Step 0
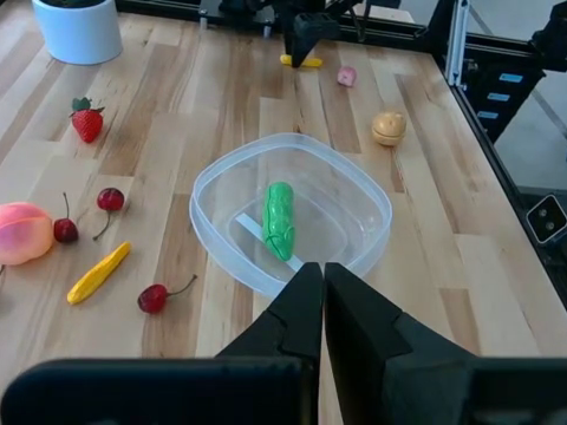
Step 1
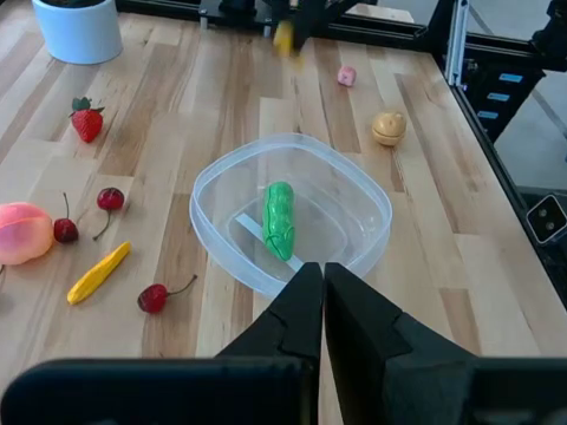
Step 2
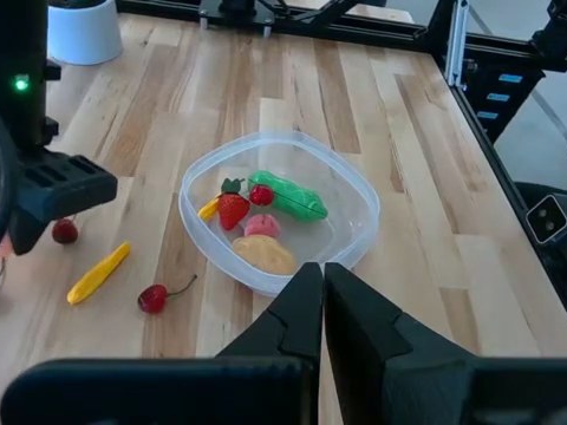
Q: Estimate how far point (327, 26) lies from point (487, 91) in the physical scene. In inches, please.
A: 13.9 in
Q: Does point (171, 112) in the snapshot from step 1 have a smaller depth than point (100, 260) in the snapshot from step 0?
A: nope
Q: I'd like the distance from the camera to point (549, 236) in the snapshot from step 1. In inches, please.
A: 16.1 in
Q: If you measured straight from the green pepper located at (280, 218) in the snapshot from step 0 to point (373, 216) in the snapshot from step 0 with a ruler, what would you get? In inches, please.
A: 4.6 in
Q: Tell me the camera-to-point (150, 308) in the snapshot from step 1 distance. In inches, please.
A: 12.5 in
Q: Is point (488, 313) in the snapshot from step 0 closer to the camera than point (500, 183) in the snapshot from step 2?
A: yep
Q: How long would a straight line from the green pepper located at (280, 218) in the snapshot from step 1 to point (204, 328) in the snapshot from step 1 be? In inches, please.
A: 4.8 in
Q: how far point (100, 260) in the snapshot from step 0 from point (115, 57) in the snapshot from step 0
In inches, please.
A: 13.7 in
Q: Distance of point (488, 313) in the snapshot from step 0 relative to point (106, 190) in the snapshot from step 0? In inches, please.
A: 15.4 in
